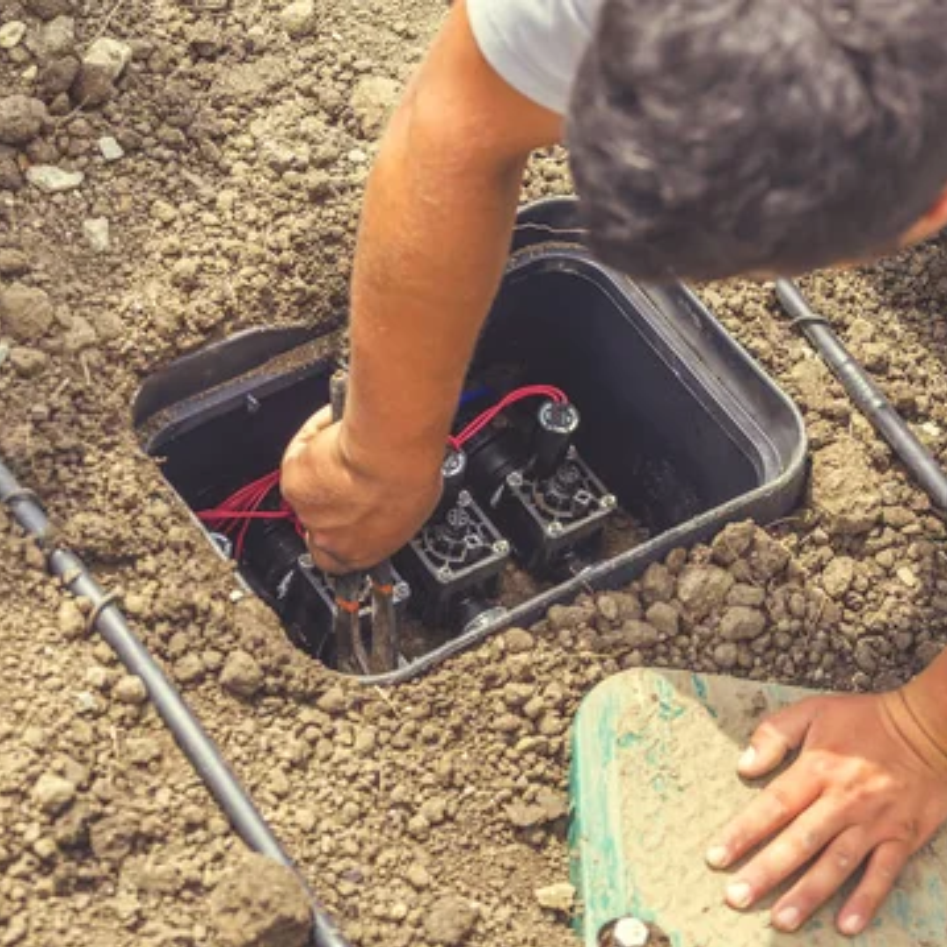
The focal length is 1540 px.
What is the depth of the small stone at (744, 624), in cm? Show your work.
Endpoints: (718, 624), (766, 624)
Physical size ≈ 5.2 cm
Size in the image = 766 - 718 = 48 px
Distance = focal length × physical size / size in the image = 1540 × 5.2 / 48 = 166.8 cm
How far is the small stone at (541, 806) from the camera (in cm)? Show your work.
Endpoints: (507, 819), (568, 797)
Physical size ≈ 6.6 cm
Size in the image = √((568 - 507)² + (819 - 797)²) = 65 px
Distance = focal length × physical size / size in the image = 1540 × 6.6 / 65 = 156.4 cm
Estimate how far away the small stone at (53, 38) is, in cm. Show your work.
Endpoints: (25, 43), (75, 26)
Physical size ≈ 6.3 cm
Size in the image = √((75 - 25)² + (43 - 26)²) = 53 px
Distance = focal length × physical size / size in the image = 1540 × 6.3 / 53 = 183.1 cm
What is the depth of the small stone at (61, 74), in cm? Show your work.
Endpoints: (36, 78), (76, 78)
Physical size ≈ 4.8 cm
Size in the image = 76 - 36 = 40 px
Distance = focal length × physical size / size in the image = 1540 × 4.8 / 40 = 184.8 cm
